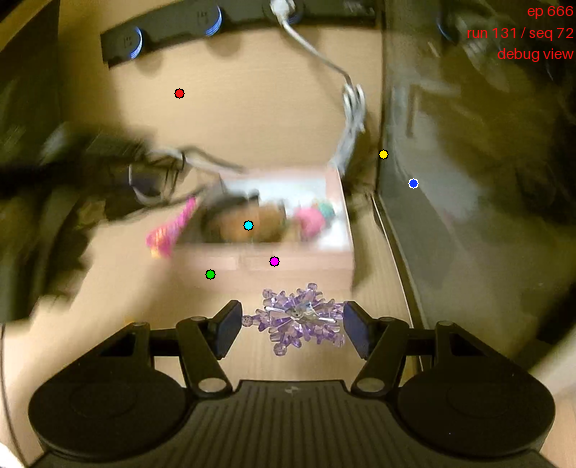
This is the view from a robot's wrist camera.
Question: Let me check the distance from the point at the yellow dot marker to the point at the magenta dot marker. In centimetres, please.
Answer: 22.3 centimeters

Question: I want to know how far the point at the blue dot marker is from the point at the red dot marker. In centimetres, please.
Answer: 40.1 centimeters

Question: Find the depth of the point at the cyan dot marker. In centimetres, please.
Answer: 29.9 centimeters

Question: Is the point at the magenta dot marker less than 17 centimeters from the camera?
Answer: No

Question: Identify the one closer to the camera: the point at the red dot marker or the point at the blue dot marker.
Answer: The point at the blue dot marker

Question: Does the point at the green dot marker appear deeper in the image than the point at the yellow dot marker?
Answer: No

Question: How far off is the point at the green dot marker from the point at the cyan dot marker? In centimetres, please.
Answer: 6.9 centimeters

